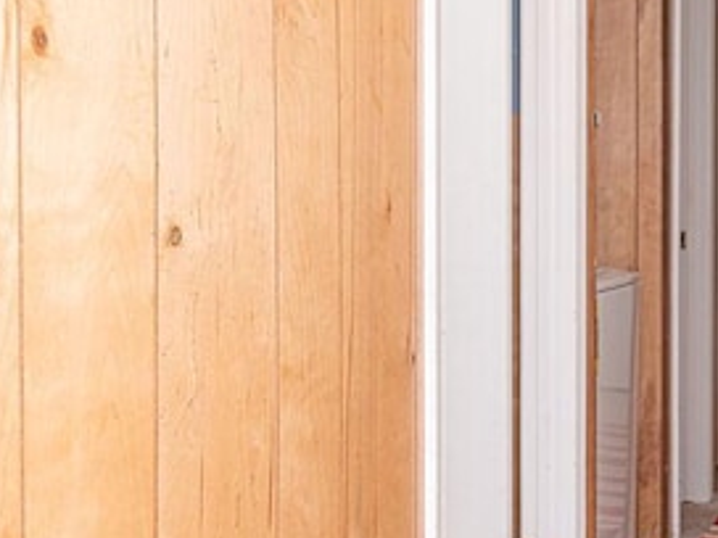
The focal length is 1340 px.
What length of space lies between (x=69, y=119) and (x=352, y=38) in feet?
1.80

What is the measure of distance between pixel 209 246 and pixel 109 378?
19 cm

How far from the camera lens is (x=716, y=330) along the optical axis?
468 centimetres

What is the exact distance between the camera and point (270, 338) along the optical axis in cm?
138

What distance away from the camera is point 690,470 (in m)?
4.45

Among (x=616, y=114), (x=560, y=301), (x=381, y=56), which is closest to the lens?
(x=381, y=56)

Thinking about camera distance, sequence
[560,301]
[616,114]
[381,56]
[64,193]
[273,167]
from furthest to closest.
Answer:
[616,114] → [560,301] → [381,56] → [273,167] → [64,193]

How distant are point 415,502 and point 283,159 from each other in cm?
59

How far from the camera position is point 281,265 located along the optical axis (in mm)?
1395

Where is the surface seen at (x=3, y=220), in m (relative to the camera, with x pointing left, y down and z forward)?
(0.25, -0.04, 1.00)

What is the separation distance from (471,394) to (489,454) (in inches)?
5.1

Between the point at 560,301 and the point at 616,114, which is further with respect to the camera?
the point at 616,114

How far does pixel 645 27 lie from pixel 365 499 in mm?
2243

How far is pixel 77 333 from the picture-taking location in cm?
108

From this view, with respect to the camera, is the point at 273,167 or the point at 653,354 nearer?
the point at 273,167

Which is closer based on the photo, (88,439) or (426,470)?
(88,439)

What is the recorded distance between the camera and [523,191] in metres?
2.71

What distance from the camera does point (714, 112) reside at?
4.54 metres

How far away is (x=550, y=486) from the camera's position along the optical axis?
2.75 m

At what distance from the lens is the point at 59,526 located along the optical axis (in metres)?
1.06

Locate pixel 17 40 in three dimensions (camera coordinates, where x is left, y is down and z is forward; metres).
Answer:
(0.25, -0.17, 1.01)

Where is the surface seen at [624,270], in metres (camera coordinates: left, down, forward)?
(-0.71, 0.00, 3.53)

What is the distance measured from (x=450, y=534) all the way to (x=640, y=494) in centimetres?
110
